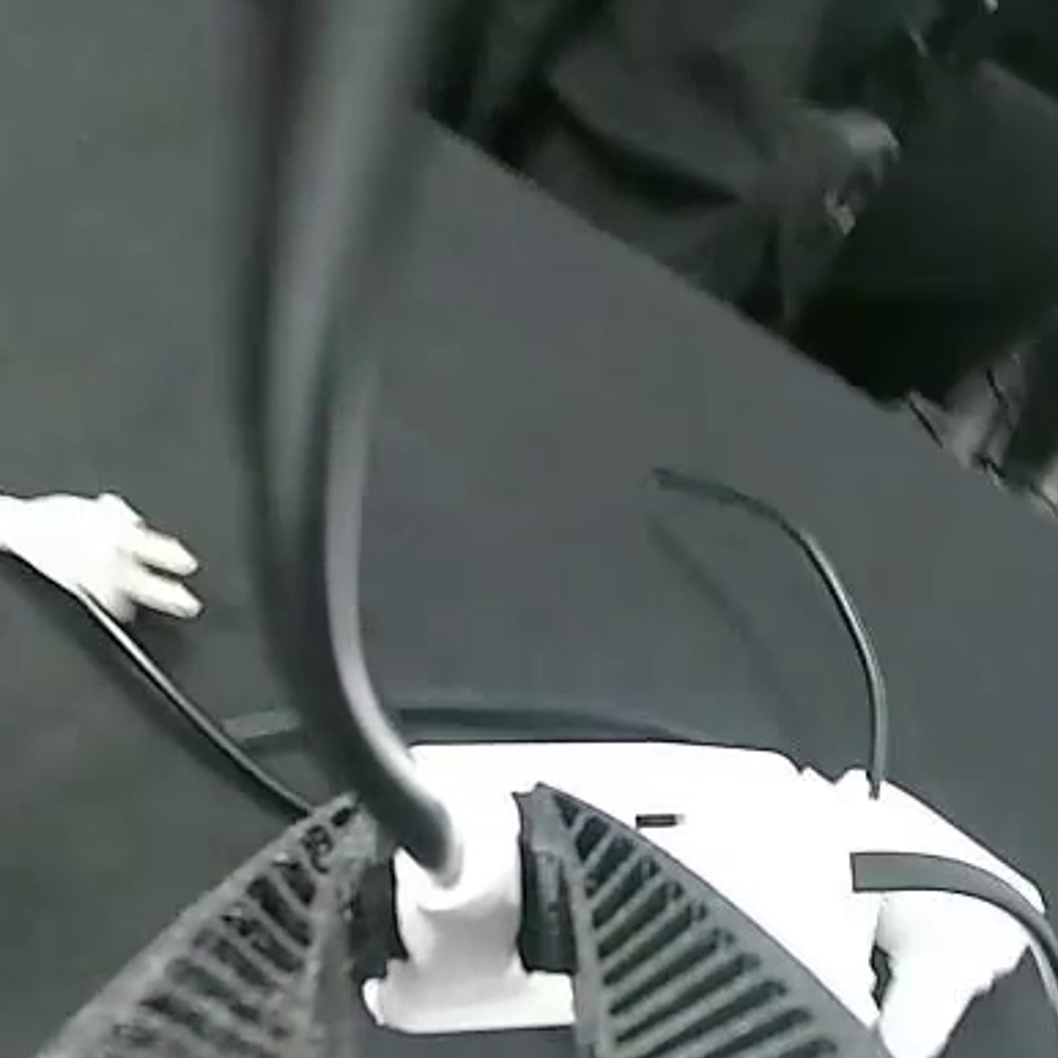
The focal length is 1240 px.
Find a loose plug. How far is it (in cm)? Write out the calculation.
Position in the image: (64, 541)
Endpoints: (4, 494), (202, 606)
Size in pixels = √((202 - 4)² + (606 - 494)²) = 227 px
Physical size ≈ 5.0 cm
Depth = focal length × physical size / size in pixels = 1240 × 5.0 / 227 = 27.3 cm
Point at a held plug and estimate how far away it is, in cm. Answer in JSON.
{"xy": [448, 938], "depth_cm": 12.3}
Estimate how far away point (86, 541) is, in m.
0.263
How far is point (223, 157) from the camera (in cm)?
37.5
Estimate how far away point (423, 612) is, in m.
0.298
